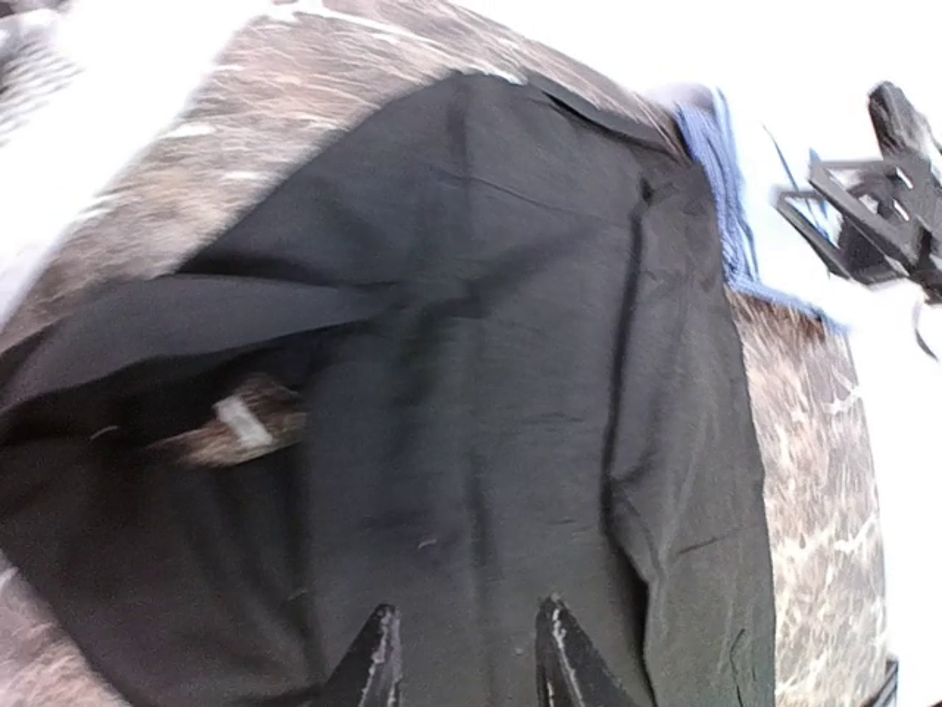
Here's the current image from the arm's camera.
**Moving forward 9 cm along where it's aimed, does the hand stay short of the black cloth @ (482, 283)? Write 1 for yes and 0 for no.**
1

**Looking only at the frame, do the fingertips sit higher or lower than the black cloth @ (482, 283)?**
lower

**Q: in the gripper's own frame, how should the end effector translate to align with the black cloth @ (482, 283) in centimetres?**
0.9 to the right, then 1.4 up

